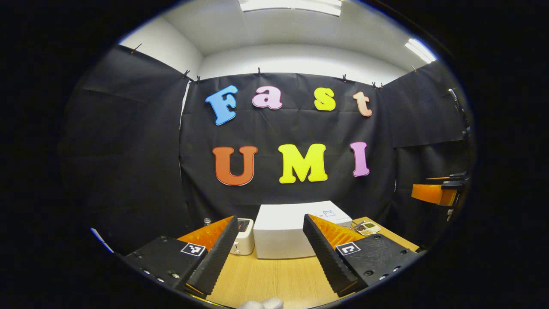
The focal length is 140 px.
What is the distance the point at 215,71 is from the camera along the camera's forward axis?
935 mm

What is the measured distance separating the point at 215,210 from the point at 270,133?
0.71 metres

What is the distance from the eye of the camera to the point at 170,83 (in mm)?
641

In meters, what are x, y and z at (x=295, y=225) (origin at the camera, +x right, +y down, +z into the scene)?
(0.082, 0.288, 0.445)

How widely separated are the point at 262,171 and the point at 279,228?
49.2 cm

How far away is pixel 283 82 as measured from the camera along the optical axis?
0.93m

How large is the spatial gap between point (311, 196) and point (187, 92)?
1.33m

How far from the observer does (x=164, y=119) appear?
25.97 inches

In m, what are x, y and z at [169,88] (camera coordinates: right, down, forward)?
(-0.741, -0.551, 0.649)

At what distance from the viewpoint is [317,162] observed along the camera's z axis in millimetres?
902

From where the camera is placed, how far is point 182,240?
7.3 cm

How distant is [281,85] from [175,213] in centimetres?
131.4

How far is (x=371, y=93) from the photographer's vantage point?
2.983 ft

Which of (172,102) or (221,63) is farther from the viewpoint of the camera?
(221,63)

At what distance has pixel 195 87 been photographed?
0.88m

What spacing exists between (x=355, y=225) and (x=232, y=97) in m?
1.31

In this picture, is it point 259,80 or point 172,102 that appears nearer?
point 172,102

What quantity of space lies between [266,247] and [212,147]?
74.7 cm

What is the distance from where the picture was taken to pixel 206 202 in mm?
820

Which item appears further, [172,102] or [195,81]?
[195,81]

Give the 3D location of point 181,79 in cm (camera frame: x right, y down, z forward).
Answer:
(-72.4, -68.6, 72.8)
